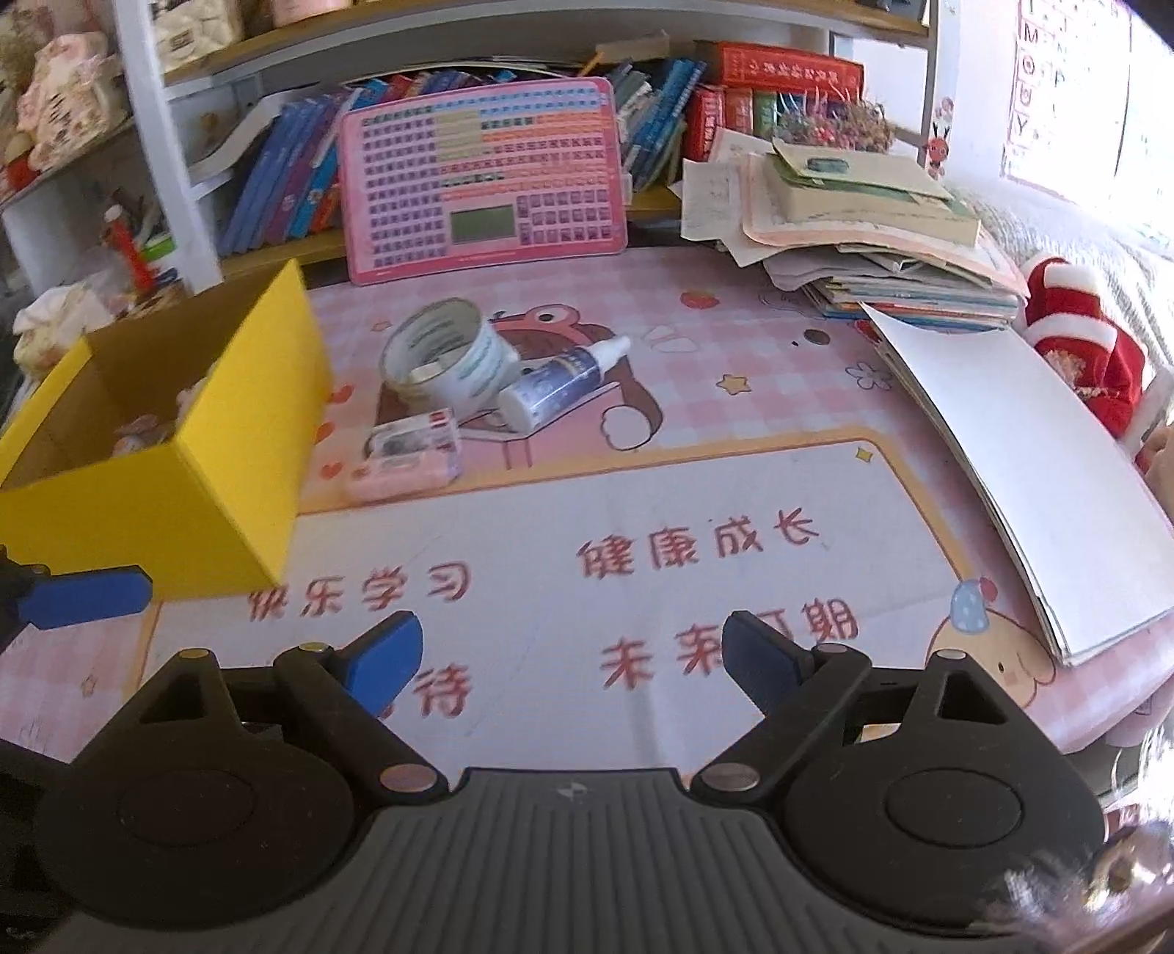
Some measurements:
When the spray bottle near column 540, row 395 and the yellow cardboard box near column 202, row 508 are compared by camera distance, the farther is the spray bottle.
